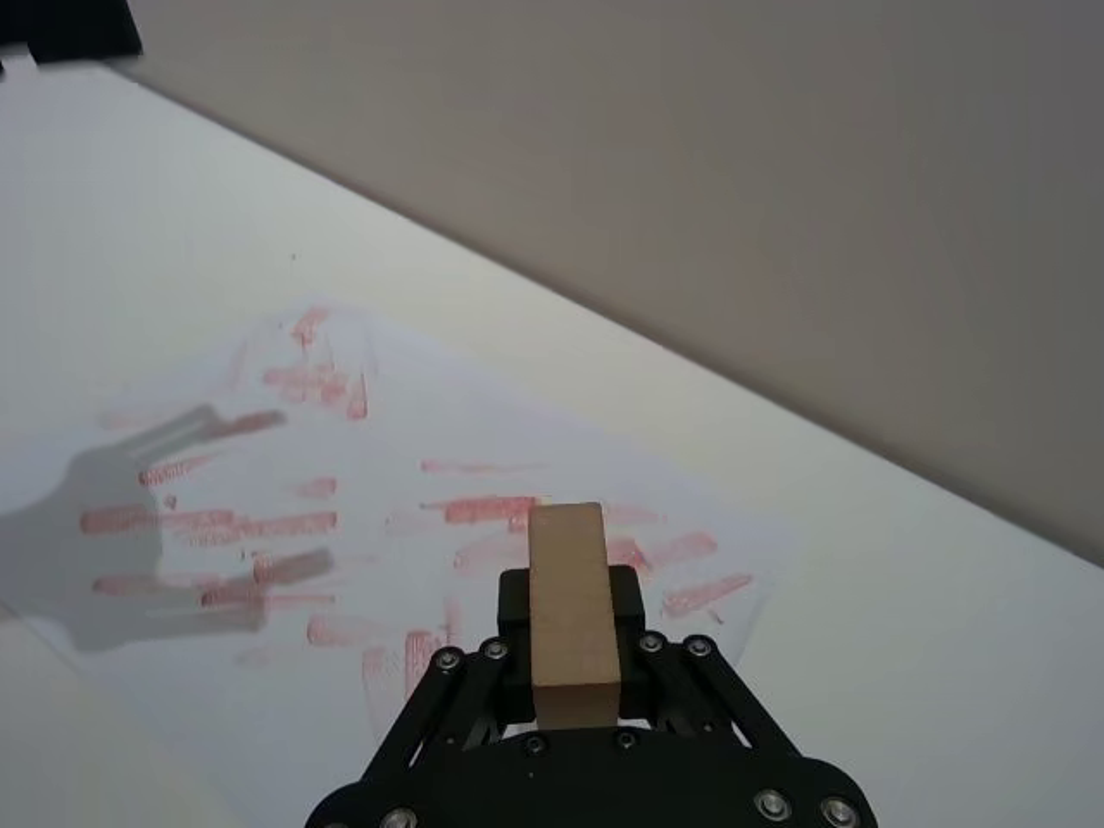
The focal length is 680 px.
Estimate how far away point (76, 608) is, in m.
0.247
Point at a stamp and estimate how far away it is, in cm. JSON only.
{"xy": [570, 595], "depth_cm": 14.7}
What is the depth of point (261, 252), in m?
0.398
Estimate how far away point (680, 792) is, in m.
0.100
